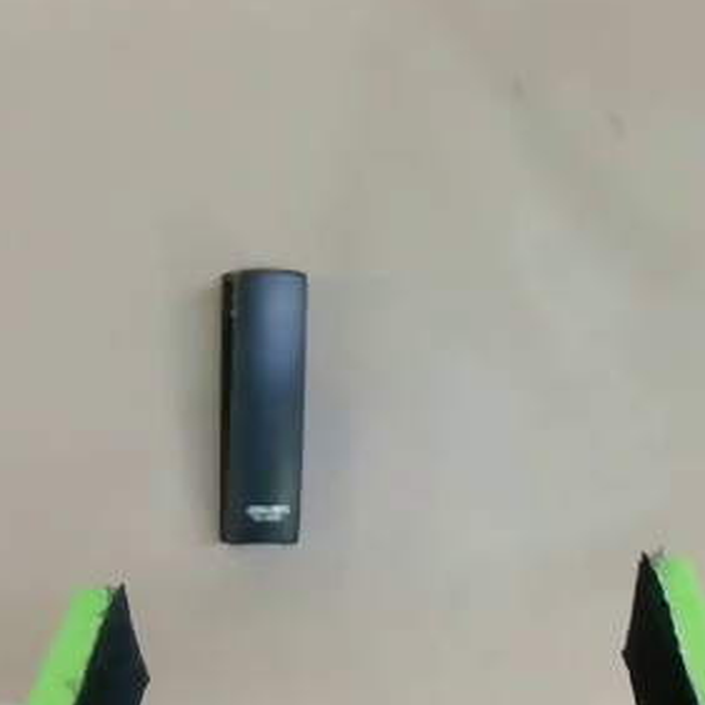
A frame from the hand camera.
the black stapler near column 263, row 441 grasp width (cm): 3
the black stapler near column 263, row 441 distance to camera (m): 0.35
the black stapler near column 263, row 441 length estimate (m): 0.11
